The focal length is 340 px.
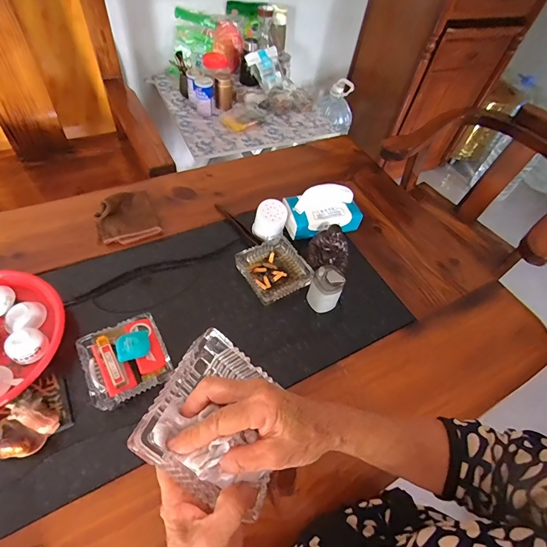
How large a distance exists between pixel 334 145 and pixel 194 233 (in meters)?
0.491

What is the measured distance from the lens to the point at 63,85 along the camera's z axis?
1329 millimetres

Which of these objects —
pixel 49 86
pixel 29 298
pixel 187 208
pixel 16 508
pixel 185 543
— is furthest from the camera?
pixel 49 86

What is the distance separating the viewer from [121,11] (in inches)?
48.88

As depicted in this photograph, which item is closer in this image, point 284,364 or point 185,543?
point 185,543

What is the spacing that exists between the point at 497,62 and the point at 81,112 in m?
1.684

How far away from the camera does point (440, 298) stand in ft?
2.260

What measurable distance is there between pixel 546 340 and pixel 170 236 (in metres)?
0.792

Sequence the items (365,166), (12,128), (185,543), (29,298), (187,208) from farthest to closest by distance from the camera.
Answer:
(12,128), (365,166), (187,208), (29,298), (185,543)

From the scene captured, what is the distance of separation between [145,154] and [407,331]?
86.5 cm

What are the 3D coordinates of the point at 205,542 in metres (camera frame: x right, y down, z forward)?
(-0.048, 0.190, 0.241)

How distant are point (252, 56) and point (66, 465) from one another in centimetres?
142.1

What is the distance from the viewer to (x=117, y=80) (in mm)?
1193

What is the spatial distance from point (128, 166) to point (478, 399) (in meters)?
1.437

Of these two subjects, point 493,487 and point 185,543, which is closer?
point 185,543

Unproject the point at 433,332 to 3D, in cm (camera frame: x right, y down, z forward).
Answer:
(30.4, 11.2, 64.9)

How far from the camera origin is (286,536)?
1.487ft

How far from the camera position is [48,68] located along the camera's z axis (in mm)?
1281

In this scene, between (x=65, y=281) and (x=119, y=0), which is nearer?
(x=65, y=281)

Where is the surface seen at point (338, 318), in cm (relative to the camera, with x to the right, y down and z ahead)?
(12.5, 8.7, 65.6)

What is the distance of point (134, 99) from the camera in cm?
117.1

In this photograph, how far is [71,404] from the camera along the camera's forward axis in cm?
52.3

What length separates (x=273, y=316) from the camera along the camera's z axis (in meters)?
0.648
